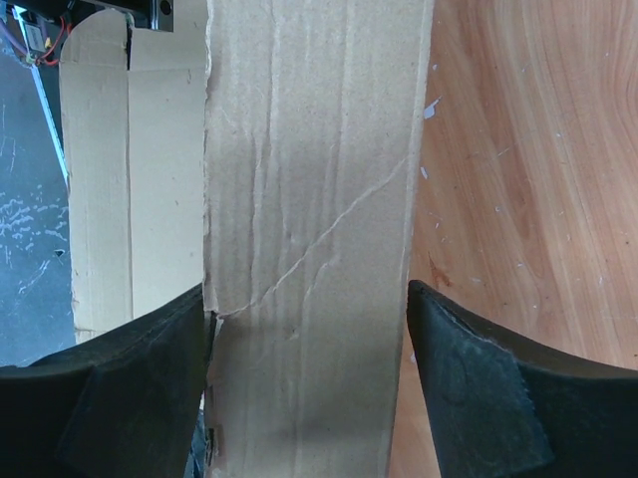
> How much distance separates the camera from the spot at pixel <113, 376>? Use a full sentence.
The z-distance from the camera to the spot at pixel <113, 376> is 7.2 cm.
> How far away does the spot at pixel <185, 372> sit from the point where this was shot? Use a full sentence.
The estimated depth of the spot at pixel <185, 372> from the camera is 11.0 cm.
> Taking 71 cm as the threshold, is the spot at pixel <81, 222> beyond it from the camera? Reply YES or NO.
NO
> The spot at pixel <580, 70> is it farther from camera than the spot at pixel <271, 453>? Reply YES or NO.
YES
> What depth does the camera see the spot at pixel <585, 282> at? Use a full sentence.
From the viewpoint of this photo, the spot at pixel <585, 282> is 24.2 cm away.
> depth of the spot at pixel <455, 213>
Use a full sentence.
The depth at the spot at pixel <455, 213> is 26.7 cm.
